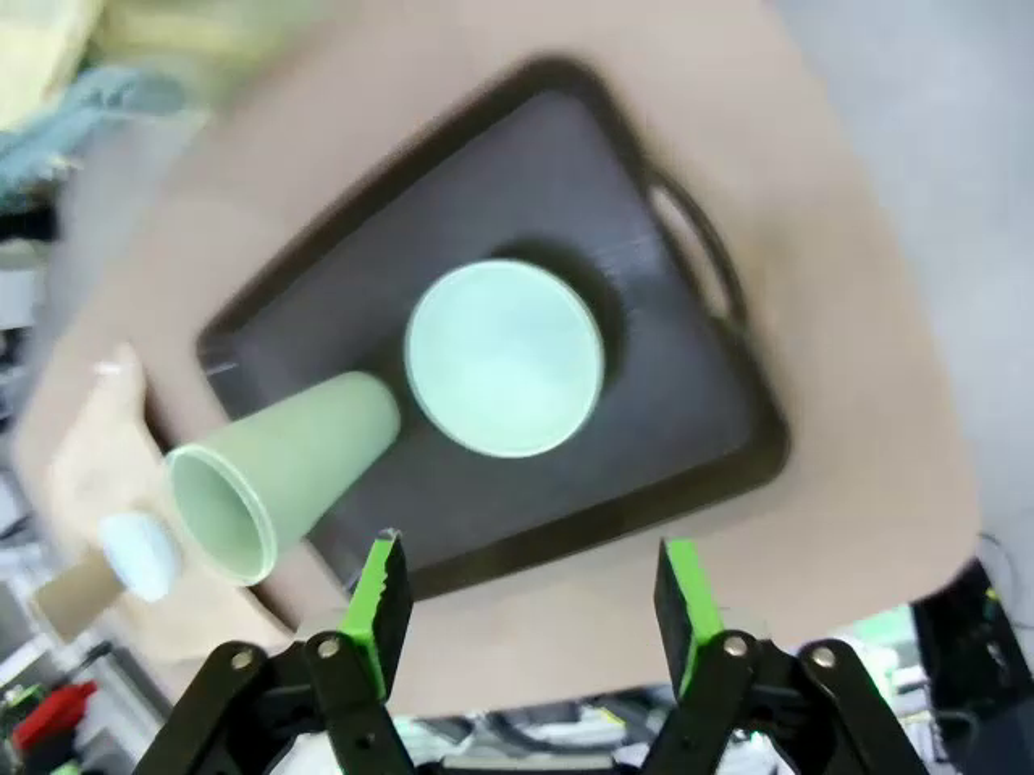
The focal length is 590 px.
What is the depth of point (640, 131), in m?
0.314
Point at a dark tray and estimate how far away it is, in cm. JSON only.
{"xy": [540, 176], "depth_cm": 33.8}
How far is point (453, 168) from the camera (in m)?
0.352
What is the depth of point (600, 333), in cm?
36.1
